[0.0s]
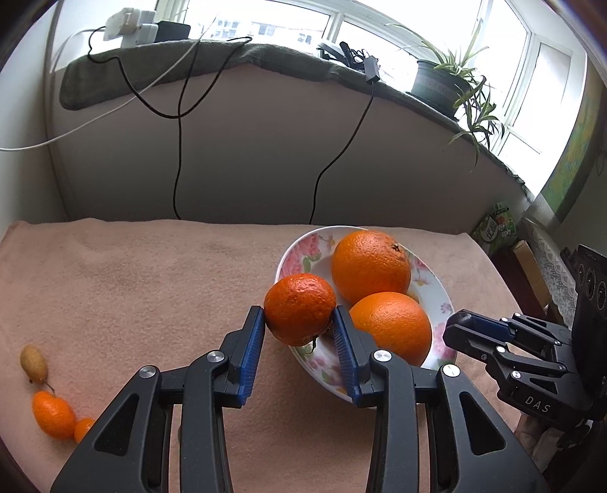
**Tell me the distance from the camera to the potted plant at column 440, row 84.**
approx. 33.9 cm

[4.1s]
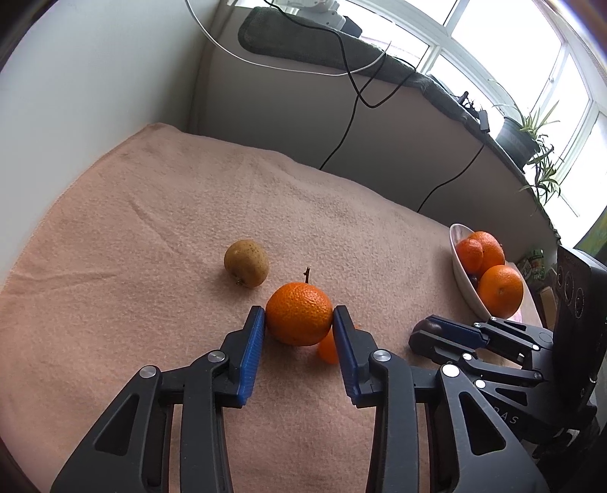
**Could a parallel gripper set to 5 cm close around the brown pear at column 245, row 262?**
yes

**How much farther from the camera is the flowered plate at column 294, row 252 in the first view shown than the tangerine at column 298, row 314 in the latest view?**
8.7 cm

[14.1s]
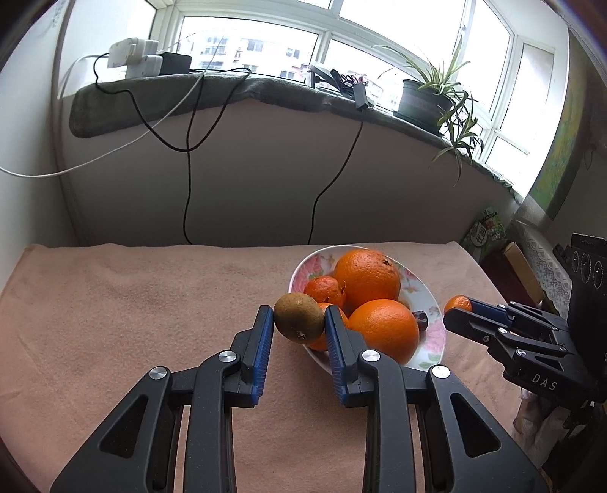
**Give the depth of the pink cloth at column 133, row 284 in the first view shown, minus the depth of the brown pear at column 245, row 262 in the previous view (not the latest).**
2.9 cm

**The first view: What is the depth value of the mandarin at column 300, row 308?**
approx. 10.7 cm

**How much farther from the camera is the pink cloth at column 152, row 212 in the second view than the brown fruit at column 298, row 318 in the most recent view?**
3.6 cm

